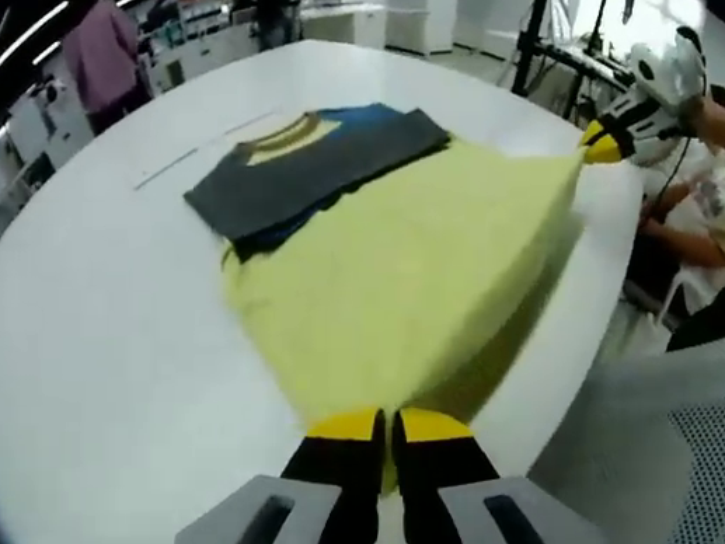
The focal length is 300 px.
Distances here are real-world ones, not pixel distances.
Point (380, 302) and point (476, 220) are 0.125 metres apart.
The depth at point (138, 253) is 0.284 metres.
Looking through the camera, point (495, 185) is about 0.301 metres away.
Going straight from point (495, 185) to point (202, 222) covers 0.333 metres.
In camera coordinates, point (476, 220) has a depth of 0.266 metres.
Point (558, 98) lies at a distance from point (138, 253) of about 2.263 metres.
